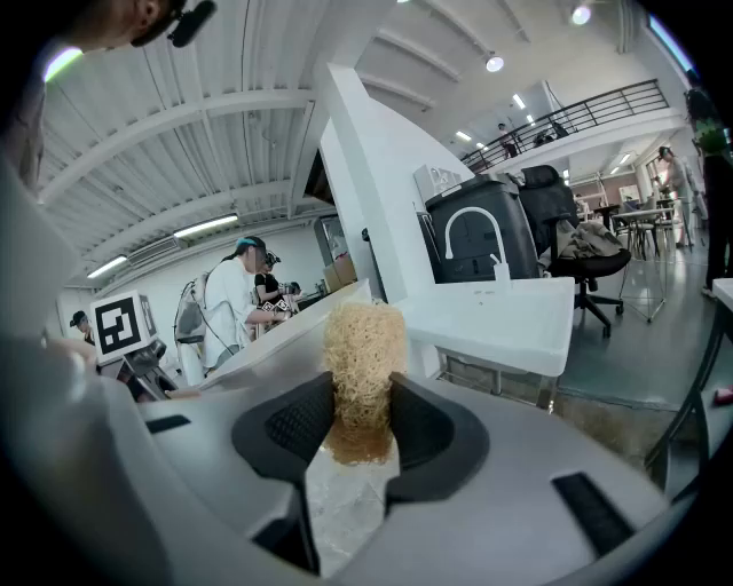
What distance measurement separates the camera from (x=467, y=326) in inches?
17.38

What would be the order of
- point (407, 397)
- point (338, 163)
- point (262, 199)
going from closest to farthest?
point (407, 397)
point (338, 163)
point (262, 199)

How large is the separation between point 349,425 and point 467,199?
1140 millimetres

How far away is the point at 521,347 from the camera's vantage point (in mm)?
262

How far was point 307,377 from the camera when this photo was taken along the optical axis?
0.308 feet

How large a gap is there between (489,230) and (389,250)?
0.568 meters

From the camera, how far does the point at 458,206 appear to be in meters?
0.906

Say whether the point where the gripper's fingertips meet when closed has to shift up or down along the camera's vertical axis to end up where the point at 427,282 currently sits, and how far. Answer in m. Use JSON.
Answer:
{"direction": "up", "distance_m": 0.098}

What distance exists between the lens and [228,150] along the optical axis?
1.500 metres

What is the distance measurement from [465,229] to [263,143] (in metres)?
2.593

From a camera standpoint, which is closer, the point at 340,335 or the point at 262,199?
the point at 340,335

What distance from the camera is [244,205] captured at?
2.943 metres

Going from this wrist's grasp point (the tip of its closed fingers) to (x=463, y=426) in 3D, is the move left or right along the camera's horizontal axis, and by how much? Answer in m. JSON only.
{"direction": "right", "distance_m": 0.043}

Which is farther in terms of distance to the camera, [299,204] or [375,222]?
[299,204]

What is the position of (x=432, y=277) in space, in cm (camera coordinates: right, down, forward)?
(41.6, -7.4, 102.1)

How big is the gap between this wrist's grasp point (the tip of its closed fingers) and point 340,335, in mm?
28

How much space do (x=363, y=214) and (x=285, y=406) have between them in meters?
1.121

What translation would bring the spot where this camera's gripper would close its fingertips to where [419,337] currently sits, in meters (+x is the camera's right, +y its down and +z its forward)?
(0.187, 0.102, 0.435)

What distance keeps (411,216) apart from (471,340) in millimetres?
815

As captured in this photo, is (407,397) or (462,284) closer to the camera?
(407,397)

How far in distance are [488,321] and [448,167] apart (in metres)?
3.563

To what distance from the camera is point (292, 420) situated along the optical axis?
0.217 feet

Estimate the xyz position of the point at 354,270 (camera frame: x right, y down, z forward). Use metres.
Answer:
(-0.118, -0.221, 2.000)

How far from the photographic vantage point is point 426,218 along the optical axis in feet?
4.699

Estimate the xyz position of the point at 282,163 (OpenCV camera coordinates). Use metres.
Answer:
(-1.301, -2.006, 2.230)

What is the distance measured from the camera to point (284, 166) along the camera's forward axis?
2333mm

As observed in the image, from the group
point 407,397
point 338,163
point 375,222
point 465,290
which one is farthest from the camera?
point 338,163
